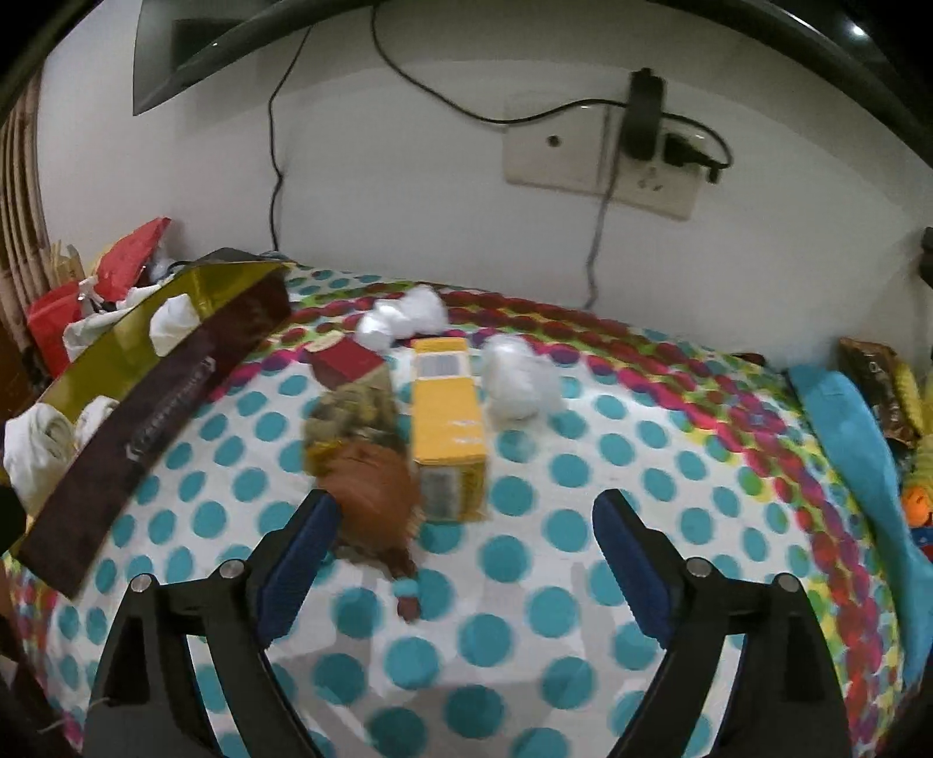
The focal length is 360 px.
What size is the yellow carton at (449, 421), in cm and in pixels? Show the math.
True size ≈ 9.6 cm
Edge pixels: (449, 337), (449, 520)
Size in pixels = 520 - 337 = 183 px
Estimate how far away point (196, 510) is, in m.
0.16
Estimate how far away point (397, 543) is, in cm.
13.1
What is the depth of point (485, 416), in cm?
22.5
